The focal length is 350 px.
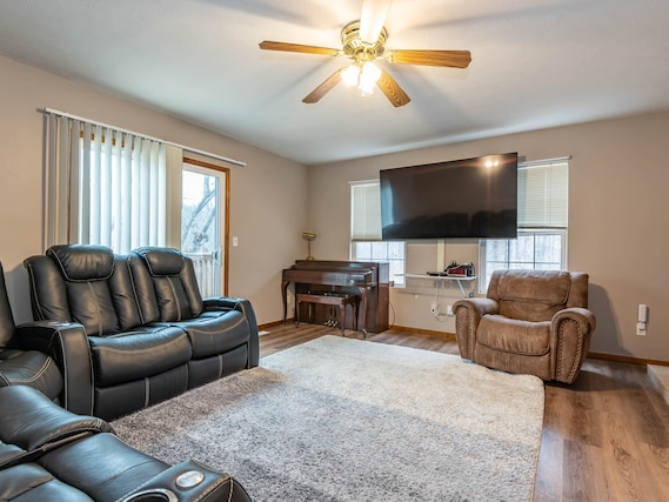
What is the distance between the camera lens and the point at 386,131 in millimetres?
4001

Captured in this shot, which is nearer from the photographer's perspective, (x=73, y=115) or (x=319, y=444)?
(x=319, y=444)

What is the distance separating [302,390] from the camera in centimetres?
262

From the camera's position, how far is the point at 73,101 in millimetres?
2977

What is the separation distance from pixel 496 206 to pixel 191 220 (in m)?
3.49

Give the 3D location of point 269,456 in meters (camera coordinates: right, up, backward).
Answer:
(-0.32, -1.04, -1.77)

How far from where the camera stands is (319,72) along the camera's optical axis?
2.73 metres

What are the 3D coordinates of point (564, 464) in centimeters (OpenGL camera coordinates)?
(117, -109, -174)

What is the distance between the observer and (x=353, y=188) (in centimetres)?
531

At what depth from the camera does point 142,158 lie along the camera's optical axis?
3382 millimetres

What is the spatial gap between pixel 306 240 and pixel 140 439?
4.03 meters

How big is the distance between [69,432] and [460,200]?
13.1 ft

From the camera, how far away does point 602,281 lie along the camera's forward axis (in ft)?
11.6

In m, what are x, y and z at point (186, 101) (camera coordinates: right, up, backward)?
(-1.39, 1.41, -3.31)

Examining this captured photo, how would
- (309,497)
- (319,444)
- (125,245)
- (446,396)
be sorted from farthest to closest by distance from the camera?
(125,245) → (446,396) → (319,444) → (309,497)

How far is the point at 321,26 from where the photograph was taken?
85.8 inches

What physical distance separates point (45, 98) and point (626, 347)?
5693mm

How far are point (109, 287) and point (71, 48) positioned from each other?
173cm

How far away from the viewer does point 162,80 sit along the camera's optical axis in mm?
2902

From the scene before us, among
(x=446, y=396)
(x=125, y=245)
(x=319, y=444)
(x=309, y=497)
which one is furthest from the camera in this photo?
(x=125, y=245)

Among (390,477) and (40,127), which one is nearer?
(390,477)

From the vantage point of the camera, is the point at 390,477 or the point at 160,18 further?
the point at 160,18

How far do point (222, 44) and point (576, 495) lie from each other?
3.20m
